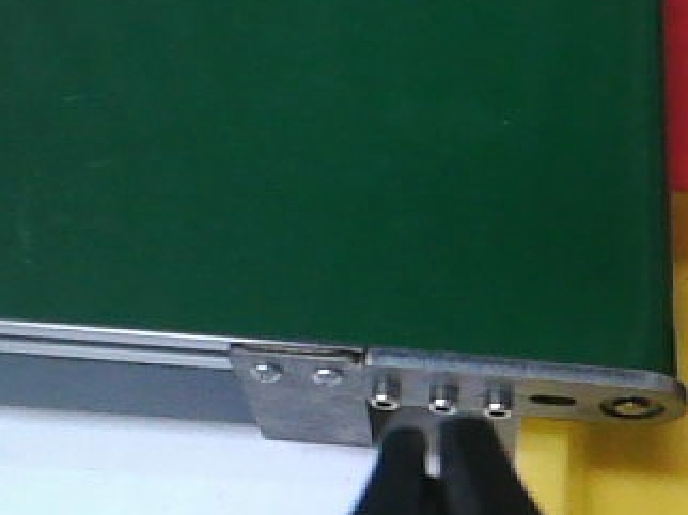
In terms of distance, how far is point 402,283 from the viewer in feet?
0.883

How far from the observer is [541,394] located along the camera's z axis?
0.857 feet

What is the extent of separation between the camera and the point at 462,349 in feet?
0.853

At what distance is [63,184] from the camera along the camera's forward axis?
287 mm

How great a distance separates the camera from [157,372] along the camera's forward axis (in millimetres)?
293

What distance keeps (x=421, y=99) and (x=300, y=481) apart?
0.391 feet

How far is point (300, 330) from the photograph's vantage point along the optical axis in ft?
0.870

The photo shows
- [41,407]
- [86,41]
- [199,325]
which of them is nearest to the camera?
[199,325]

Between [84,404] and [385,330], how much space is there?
117 millimetres

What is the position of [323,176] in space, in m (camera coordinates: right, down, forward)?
(-0.005, -0.022, 0.285)

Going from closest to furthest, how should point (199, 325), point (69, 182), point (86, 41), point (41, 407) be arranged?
1. point (199, 325)
2. point (69, 182)
3. point (86, 41)
4. point (41, 407)

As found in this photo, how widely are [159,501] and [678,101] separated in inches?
8.69

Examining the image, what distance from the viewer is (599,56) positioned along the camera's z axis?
29.8 centimetres

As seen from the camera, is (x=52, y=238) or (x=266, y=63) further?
(x=266, y=63)

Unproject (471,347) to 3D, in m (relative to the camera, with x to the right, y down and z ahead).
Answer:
(0.032, 0.022, 0.260)

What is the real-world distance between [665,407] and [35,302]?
0.160 m

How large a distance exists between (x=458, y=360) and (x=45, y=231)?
0.112m

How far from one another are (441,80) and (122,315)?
0.108 meters

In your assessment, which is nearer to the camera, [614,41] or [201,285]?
[201,285]

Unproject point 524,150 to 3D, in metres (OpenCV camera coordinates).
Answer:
(0.049, -0.029, 0.285)

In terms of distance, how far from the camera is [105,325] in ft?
0.883

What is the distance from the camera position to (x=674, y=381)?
25.5 cm
